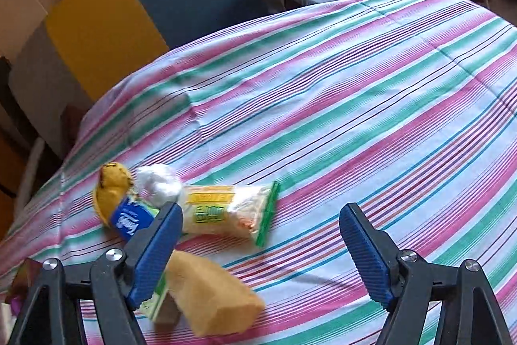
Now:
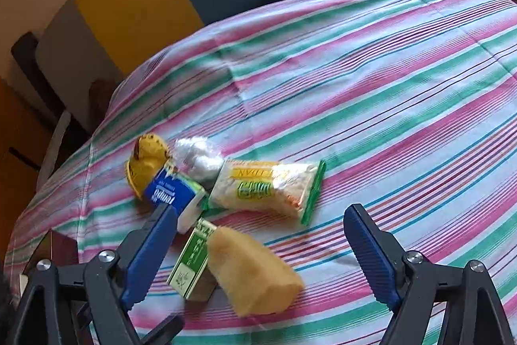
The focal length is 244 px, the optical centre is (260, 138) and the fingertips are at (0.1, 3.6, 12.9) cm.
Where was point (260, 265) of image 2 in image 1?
[220, 287]
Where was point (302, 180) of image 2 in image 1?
[255, 203]
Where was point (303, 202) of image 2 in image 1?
[256, 224]
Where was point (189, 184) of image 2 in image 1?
[150, 210]
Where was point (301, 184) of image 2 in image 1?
[254, 206]
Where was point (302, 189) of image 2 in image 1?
[255, 211]
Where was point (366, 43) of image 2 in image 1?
[321, 60]
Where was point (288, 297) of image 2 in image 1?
[250, 317]
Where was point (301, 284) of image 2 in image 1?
[261, 304]
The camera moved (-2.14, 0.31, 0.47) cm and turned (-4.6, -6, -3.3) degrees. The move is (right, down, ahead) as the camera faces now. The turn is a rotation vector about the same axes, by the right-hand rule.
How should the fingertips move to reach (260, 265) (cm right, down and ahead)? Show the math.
Same point in image 1: (220, 287)
Lens distortion: too large to triangulate
Estimated depth ≈ 13.8 cm
Right of the camera ≈ 0.0 cm
Down from the camera ≈ 8.0 cm
From the fingertips = (right, down, depth) − fingertips = (0.0, 8.0, 13.8) − (0.1, 3.6, 12.9) = (-0.1, 4.4, 0.9) cm
If I closed now, would that point be between the fingertips? no
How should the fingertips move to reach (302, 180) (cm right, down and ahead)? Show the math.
Same point in image 1: (255, 203)
Lens distortion: small
Corrected for the turn = (255, 203) rotated by (4.6, 6, 3.3) degrees = (277, 183)
Parallax in x = 277 − 302 = -25 px
Pixels from centre = 277 − 260 = 17 px
Depth = (focal length × move right − pixels from centre × move ahead) ÷ parallax = (244 × (-2.14) − 17 × 0.47) ÷ (-25) = (-522.16 − 7.99) ÷ (-25) = -530.15 ÷ (-25) = 21.2 cm
Right of the camera ≈ 3.8 cm
Down from the camera ≈ 3.8 cm
From the fingertips = (right, down, depth) − fingertips = (3.8, 3.8, 21.2) − (0.1, 3.6, 12.9) = (3.7, 0.2, 8.3) cm
If I closed now, would that point be between the fingertips? no
